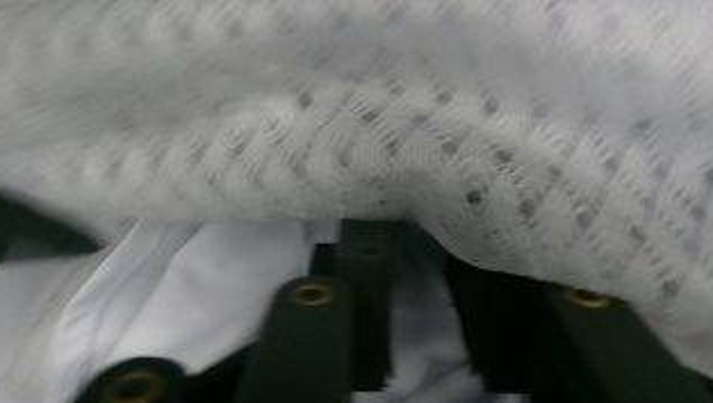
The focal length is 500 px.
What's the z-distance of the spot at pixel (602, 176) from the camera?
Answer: ~3.1 inches
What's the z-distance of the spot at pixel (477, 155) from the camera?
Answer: ~3.2 inches
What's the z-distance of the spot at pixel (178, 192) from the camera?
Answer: ~4.0 inches
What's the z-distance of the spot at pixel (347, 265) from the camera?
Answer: ~3.3 inches
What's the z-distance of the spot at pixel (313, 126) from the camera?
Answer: ~3.6 inches
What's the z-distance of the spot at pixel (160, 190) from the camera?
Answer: ~4.0 inches
